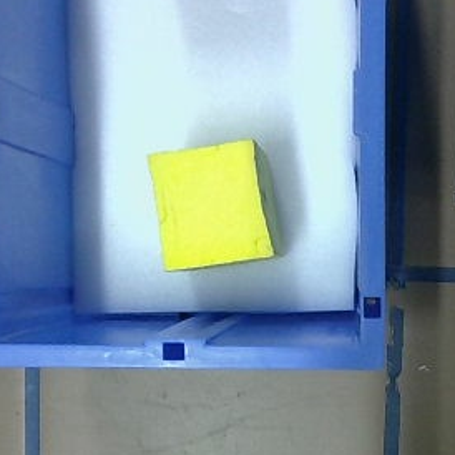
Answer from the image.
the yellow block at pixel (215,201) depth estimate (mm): 414
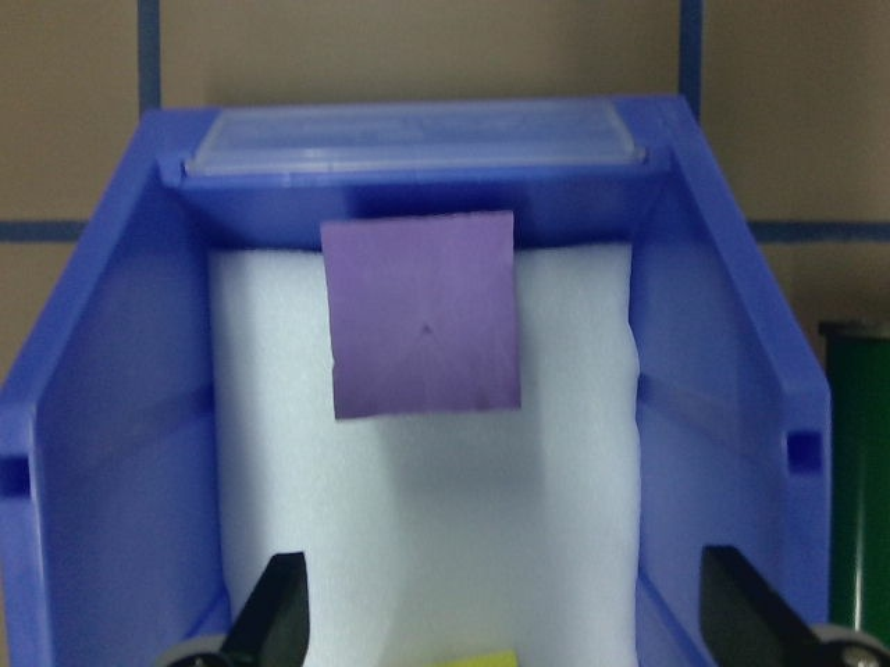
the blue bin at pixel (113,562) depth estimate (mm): 193
